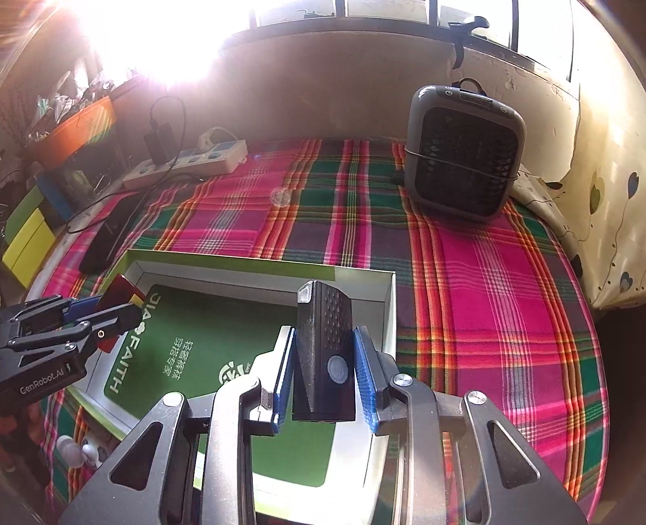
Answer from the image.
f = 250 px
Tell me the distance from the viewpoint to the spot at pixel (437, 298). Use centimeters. I'd estimate 17.7 cm.
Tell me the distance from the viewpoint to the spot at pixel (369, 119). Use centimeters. I'd estimate 34.2 cm.
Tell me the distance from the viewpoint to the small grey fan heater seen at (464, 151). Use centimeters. I'd estimate 17.9 cm.
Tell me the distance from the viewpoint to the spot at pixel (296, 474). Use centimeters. I'd estimate 10.7 cm.
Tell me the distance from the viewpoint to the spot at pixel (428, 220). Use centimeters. I'd estimate 23.6 cm.
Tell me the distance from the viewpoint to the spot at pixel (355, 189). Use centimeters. I'd estimate 27.5 cm.
